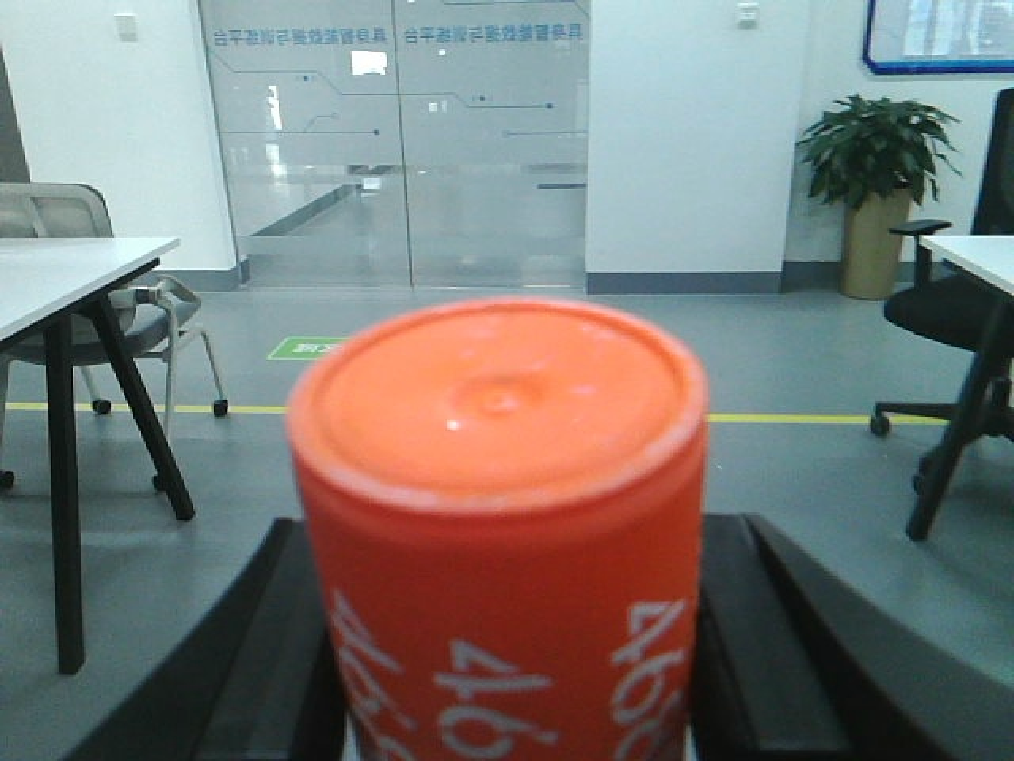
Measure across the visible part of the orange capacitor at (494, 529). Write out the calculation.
Actual span ≈ 3.9 cm
Opposite edges: (309, 529), (701, 529)
Apparent span = 701 − 309 = 392 px
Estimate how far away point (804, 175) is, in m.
3.770
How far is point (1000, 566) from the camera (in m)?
1.779
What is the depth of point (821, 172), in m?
3.664
